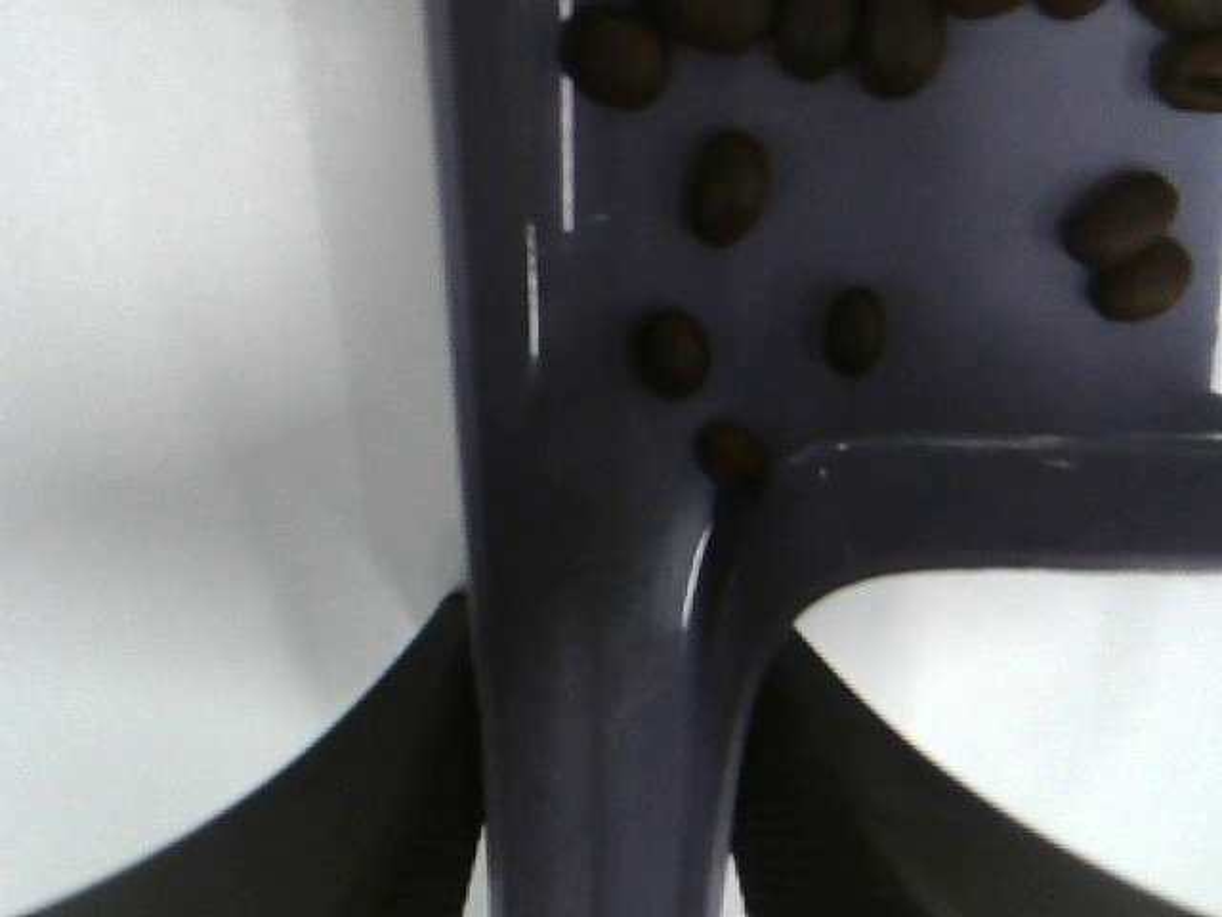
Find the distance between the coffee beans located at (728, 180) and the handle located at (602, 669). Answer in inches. 2.6
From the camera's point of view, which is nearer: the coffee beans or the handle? coffee beans
